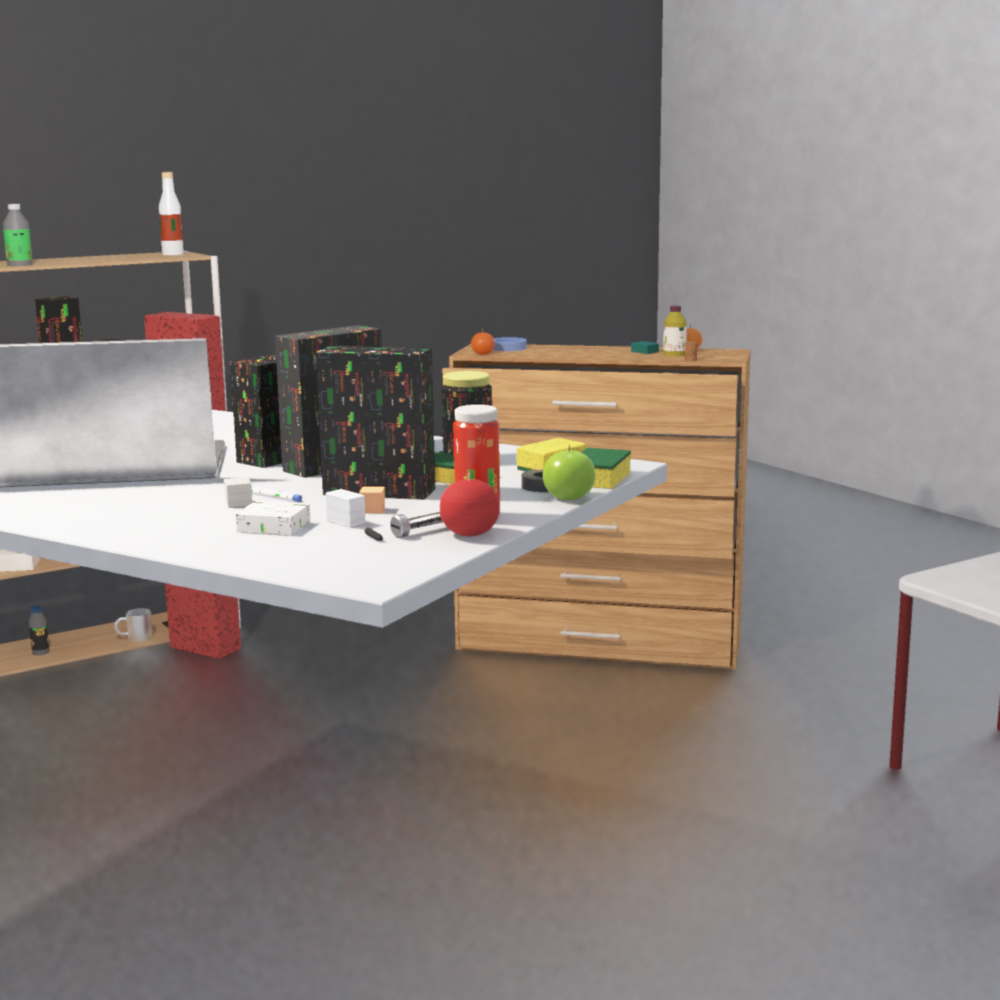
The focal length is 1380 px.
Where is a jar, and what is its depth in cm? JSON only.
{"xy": [477, 445], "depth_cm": 185.0}
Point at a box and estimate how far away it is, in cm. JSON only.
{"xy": [376, 420], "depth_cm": 198.7}
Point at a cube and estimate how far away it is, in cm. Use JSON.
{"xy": [238, 492], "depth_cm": 196.8}
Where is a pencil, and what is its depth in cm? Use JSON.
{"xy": [277, 494], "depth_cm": 201.6}
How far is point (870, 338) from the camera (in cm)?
554.2
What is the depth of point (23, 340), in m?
5.110
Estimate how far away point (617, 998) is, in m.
2.366
